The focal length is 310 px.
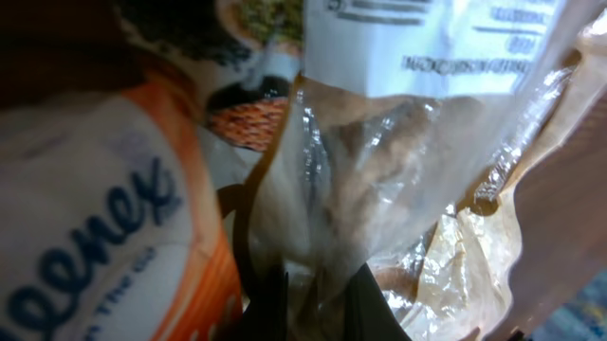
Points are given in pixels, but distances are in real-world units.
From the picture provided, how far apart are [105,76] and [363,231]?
0.06 m

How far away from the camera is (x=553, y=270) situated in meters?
0.35

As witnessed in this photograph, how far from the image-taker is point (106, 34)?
0.05m

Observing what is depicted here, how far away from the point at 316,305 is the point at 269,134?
45mm

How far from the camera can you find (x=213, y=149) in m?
0.07

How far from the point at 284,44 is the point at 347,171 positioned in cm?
3.2

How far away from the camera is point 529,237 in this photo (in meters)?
0.24

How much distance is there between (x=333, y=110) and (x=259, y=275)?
0.146 feet

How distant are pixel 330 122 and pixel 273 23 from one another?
0.95 inches

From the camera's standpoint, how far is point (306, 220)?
76 millimetres

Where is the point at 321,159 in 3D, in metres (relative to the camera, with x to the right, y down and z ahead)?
(0.004, -0.003, 0.074)

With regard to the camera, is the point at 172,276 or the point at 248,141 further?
the point at 248,141

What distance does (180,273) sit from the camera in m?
0.05

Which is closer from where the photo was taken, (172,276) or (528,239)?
(172,276)

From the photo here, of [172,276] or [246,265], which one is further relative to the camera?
[246,265]

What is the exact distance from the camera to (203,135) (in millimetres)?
63

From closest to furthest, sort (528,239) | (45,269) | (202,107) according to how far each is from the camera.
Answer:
(45,269) < (202,107) < (528,239)

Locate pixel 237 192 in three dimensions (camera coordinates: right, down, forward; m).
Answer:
(-0.016, 0.005, 0.072)

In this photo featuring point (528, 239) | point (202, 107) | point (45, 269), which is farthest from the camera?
point (528, 239)

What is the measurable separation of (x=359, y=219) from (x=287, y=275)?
23 millimetres

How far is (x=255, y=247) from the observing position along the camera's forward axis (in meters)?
0.08

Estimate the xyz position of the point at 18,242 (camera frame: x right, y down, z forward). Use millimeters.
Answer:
(-37, 9, 39)

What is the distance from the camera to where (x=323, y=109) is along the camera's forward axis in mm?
69
